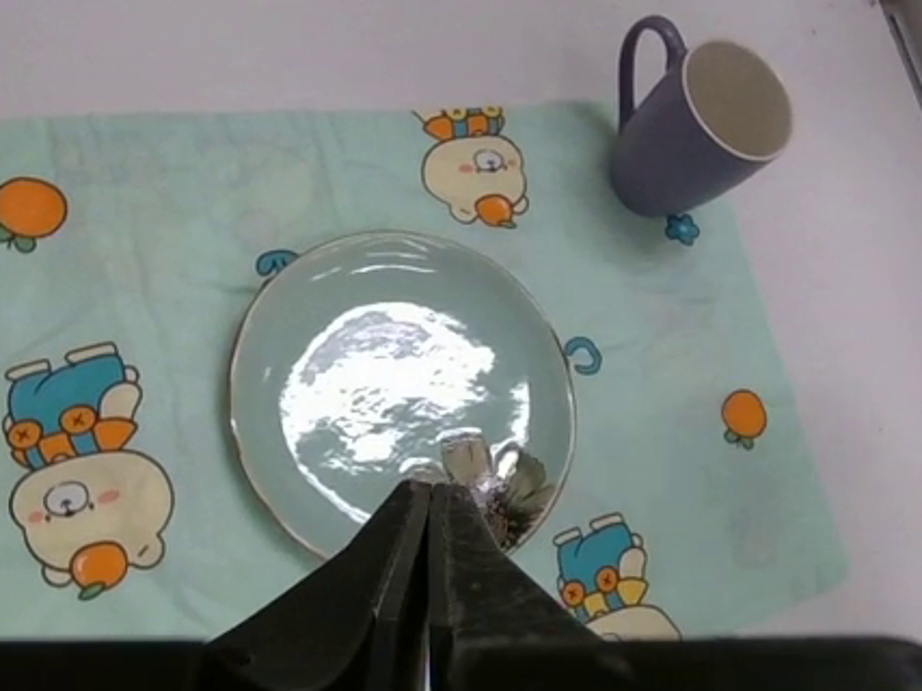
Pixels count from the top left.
Q: What lateral offset separates the placemat at pixel (16,296) from the gripper's fingertips? [cm] A rough figure will do. Spell it out.
A: Twenty-two centimetres left.
Q: right shift needed to reach the plate at pixel (396,359)?
A: No.
Q: In gripper-forward terms, how far away is the placemat at pixel (16,296) from the tips? [cm] A rough figure will do. Spell it out.
A: Twenty-two centimetres.
